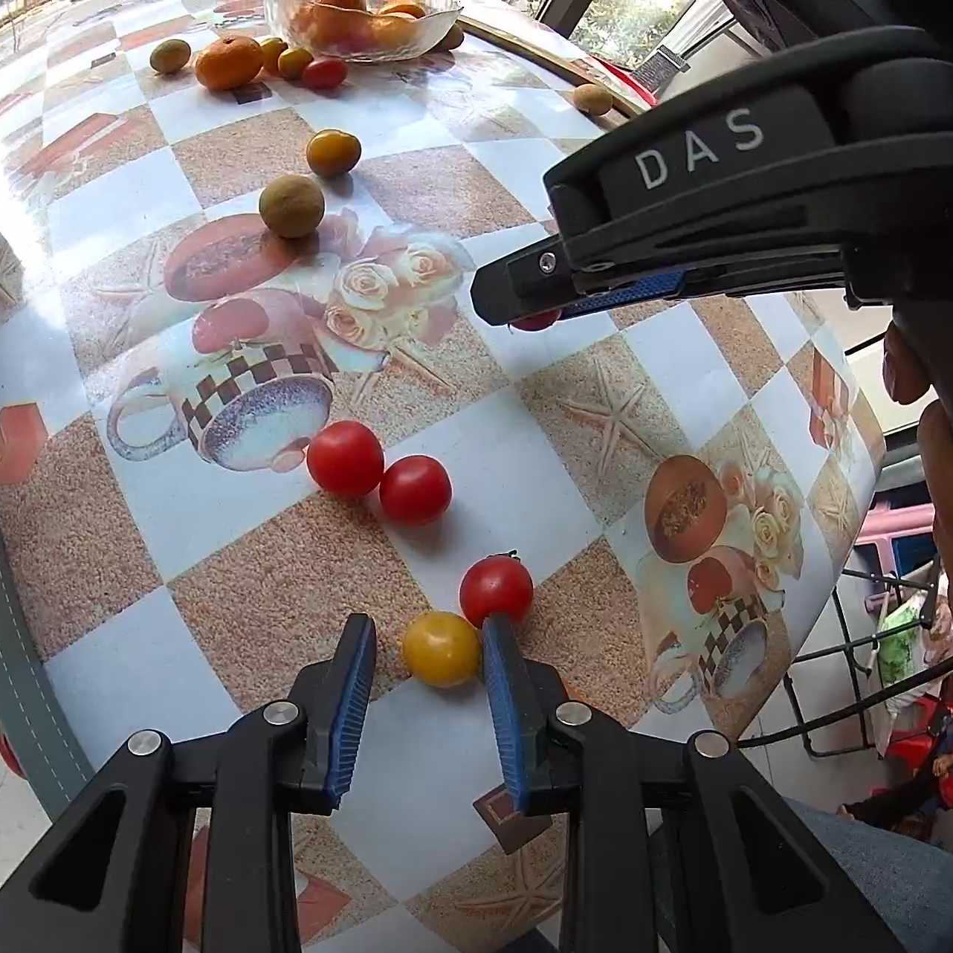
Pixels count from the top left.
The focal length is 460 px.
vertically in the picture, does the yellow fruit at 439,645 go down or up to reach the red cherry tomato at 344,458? Up.
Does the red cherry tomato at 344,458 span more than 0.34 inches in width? Yep.
